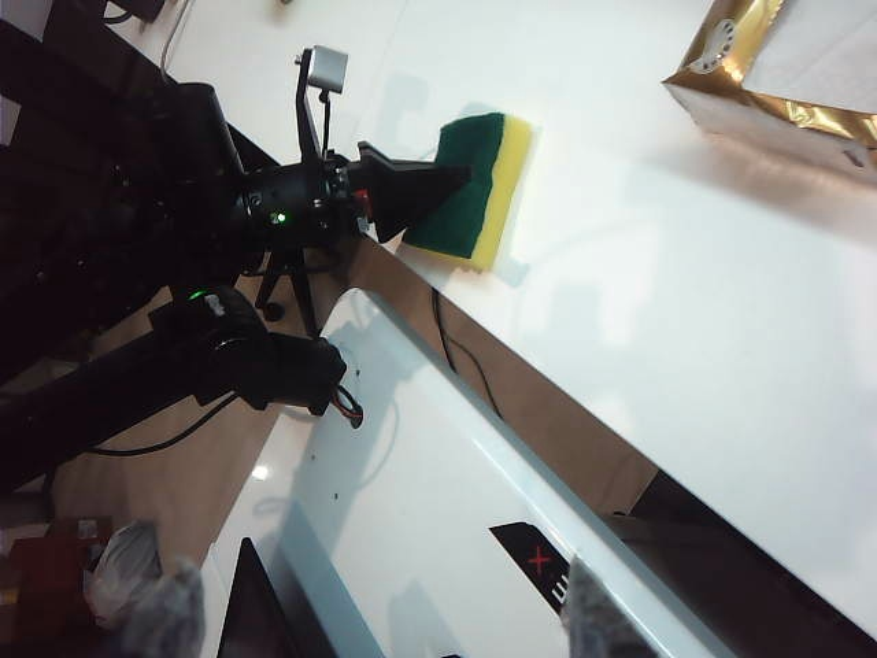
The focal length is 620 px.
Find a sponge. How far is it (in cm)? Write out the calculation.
Pixel: (488, 143)
Edges: (446, 253), (496, 113)
Span in the image = √((496 - 446)² + (253 - 113)²) = 149 px
Actual span ≈ 10.5 cm
Depth = focal length × actual span / span in the image = 620 × 10.5 / 149 = 43.7 cm
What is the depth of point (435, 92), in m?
0.526
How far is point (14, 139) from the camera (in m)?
3.290
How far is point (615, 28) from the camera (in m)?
0.396
